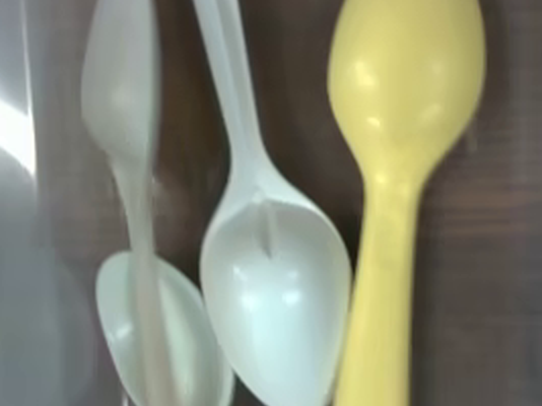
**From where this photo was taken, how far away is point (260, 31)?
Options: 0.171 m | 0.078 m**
0.171 m

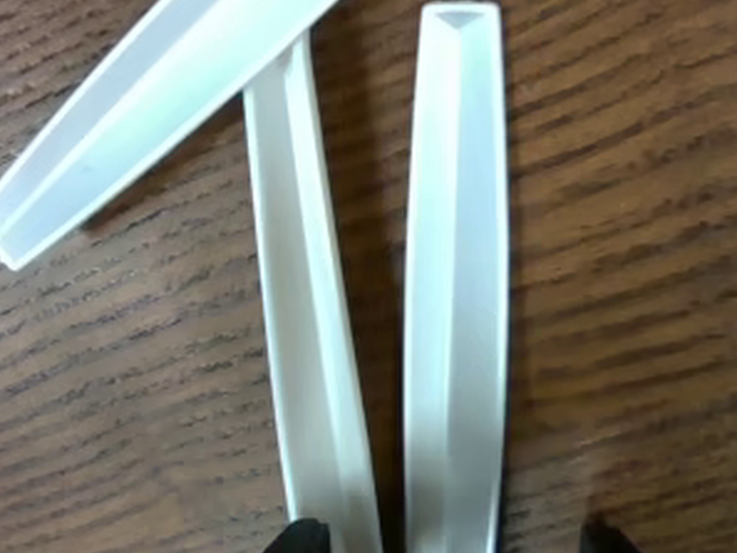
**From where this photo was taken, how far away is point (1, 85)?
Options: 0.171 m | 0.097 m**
0.097 m

